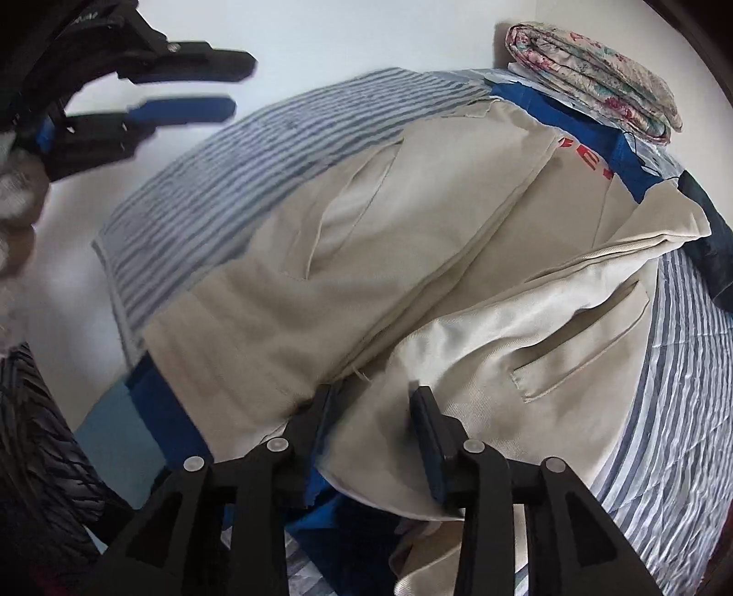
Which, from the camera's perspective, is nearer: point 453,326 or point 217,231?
point 453,326

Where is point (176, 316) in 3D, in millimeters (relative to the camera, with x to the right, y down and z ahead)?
(-110, -2, 138)

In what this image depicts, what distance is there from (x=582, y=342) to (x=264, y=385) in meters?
0.172

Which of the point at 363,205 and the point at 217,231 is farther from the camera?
the point at 217,231

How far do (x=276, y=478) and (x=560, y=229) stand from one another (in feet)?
0.781

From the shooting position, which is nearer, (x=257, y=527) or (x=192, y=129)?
(x=257, y=527)

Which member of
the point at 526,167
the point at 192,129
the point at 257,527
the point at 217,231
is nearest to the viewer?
the point at 257,527

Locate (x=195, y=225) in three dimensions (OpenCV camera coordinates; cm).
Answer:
(-17.6, -9.7, 24.4)

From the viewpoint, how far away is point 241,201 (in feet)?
0.837

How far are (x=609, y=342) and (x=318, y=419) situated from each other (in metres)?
0.175

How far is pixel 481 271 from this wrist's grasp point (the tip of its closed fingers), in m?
0.099

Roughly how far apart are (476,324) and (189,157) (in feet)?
1.593

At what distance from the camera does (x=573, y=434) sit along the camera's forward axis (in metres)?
0.111

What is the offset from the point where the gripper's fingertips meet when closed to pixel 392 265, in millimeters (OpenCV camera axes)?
(11, -62, 7)

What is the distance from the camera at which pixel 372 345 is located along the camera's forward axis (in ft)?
0.388

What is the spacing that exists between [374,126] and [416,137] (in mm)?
148

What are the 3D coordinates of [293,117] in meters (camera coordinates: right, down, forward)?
(-0.116, -0.324, 0.361)

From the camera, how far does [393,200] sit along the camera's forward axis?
7.10 inches

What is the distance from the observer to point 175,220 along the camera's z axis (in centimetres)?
25.5

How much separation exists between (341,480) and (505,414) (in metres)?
0.081

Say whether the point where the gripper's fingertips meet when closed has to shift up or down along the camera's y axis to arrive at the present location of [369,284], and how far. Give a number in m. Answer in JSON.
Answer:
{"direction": "up", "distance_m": 0.053}

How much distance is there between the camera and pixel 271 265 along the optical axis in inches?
6.06

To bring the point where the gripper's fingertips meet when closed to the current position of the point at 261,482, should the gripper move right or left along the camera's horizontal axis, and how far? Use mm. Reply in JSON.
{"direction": "left", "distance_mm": 26}

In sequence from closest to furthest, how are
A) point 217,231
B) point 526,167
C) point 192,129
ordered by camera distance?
point 526,167 < point 217,231 < point 192,129

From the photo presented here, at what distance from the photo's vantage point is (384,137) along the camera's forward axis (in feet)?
0.960

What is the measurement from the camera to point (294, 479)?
62 millimetres

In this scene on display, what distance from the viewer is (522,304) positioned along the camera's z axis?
110mm
